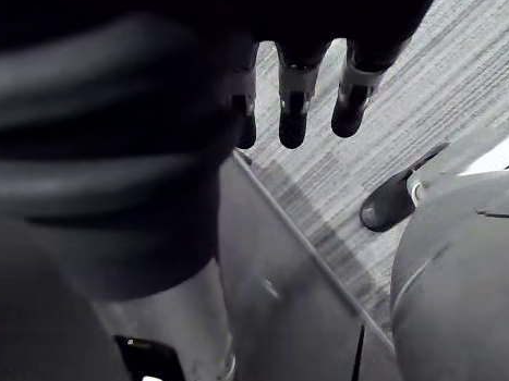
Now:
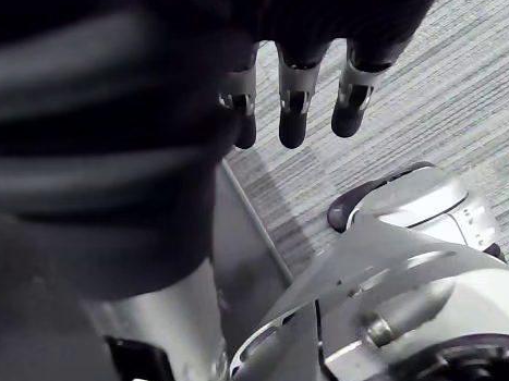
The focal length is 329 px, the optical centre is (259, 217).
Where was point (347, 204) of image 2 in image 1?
[377, 201]
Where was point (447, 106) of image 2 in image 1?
[461, 88]
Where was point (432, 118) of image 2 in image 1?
[448, 102]
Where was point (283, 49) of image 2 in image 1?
on the gripper
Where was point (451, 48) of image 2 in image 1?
[455, 33]
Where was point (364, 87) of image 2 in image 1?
on the gripper
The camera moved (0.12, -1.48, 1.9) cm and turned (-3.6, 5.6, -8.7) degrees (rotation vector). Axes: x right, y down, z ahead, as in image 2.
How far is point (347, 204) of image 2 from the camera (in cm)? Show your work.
Match in image 1: (377, 201)
Lens distortion: small
Without the rotation = (377, 201) rotated by (3.6, -5.6, 8.7) degrees = (345, 196)
Parallax in y = 196 - 204 = -8 px, too small to triangulate
Estimated depth ≈ 55.1 cm
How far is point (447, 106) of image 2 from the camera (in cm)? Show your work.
Match in image 1: (461, 88)
Lens distortion: small
Without the rotation = (461, 88) rotated by (3.6, -5.6, 8.7) degrees = (441, 101)
Parallax in x = 441 - 447 = -6 px, too small to triangulate
Estimated depth ≈ 53.8 cm
